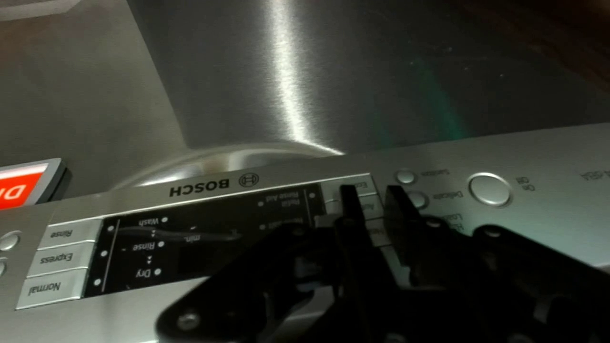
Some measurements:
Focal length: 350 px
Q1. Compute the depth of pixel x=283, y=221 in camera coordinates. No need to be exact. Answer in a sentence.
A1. In camera coordinates, pixel x=283, y=221 has a depth of 7 inches.

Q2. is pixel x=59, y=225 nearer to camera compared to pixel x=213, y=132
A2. yes

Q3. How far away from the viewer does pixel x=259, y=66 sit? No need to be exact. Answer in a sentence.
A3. Pixel x=259, y=66 is at a depth of 14 inches.

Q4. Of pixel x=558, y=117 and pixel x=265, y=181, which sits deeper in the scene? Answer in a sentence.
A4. Between pixel x=558, y=117 and pixel x=265, y=181, the more distant from the lens is pixel x=558, y=117.

